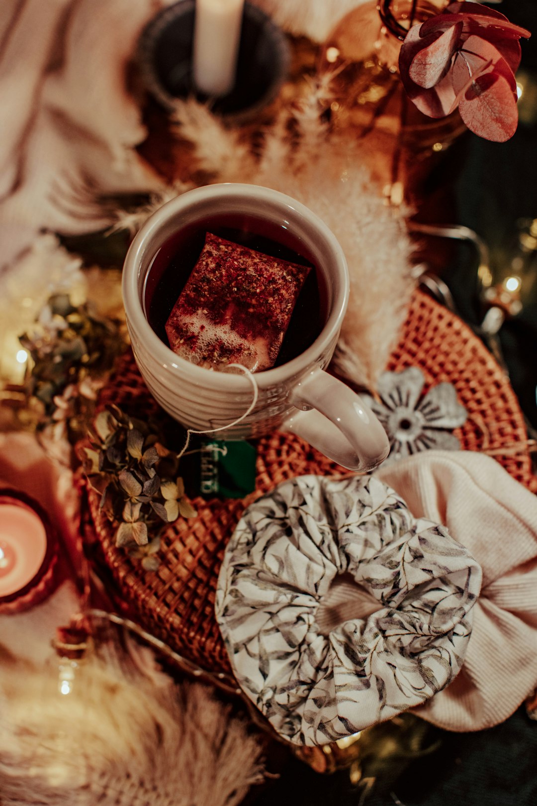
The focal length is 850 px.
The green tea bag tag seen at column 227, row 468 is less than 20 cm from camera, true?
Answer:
no
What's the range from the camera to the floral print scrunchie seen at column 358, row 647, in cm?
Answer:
roughly 33.6 cm
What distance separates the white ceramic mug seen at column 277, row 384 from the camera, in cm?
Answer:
roughly 30.5 cm
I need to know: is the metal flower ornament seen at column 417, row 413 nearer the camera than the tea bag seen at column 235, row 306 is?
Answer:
no
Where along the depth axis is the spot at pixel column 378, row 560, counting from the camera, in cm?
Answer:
roughly 34.7 cm
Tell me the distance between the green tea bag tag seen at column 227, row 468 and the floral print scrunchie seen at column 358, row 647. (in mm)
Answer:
roughly 97 mm
